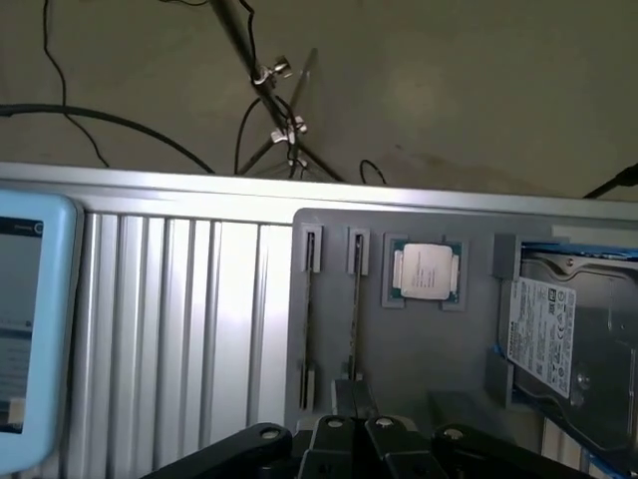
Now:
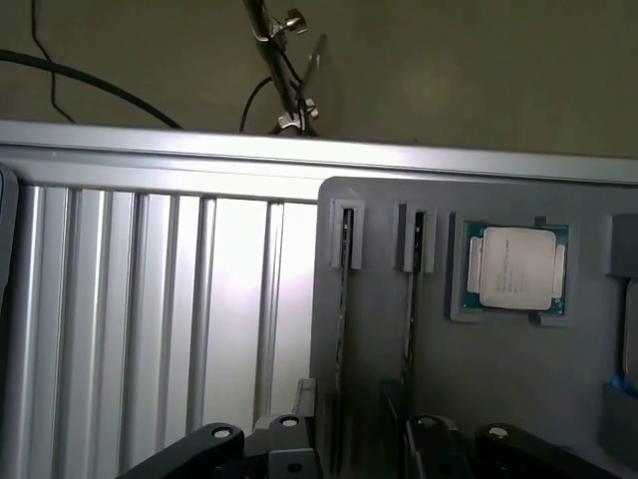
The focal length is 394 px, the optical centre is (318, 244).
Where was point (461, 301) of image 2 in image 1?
[388, 294]
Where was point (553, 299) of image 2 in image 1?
[451, 292]
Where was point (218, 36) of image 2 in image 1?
[217, 51]
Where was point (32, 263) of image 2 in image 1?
[92, 268]
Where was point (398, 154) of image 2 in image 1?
[348, 191]
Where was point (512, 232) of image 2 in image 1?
[422, 246]
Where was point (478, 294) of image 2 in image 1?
[399, 289]
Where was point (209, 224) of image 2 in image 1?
[217, 240]
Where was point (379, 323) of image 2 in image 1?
[334, 309]
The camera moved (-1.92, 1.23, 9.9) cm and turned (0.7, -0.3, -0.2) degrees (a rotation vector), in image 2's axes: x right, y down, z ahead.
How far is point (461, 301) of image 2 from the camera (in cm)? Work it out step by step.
Same point in image 1: (388, 294)
Lens distortion: small
Without the rotation = (388, 294) rotated by (-0.7, 0.3, 0.2) degrees = (390, 299)
Parallax in x = 390 - 461 = -71 px
Pixels from centre = 390 - 318 = 72 px
Depth = (focal length × move right - pixels from centre × move ahead) / parallax = (394 × (-1.92) - 72 × 9.9) / (-71) = (-756.48 - 712.8) / (-71) = -1469.28 / (-71) = 20.7 cm
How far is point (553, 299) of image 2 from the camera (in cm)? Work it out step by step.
Same point in image 1: (451, 292)
Lens distortion: small
Without the rotation = (451, 292) rotated by (-0.7, 0.3, 0.2) degrees = (453, 297)
Parallax in x = 453 - 553 = -100 px
Pixels from centre = 453 - 318 = 135 px
Depth = (focal length × move right - pixels from centre × move ahead) / parallax = (394 × (-1.92) - 135 × 9.9) / (-100) = (-756.48 - 1336.5) / (-100) = -2092.98 / (-100) = 20.9 cm
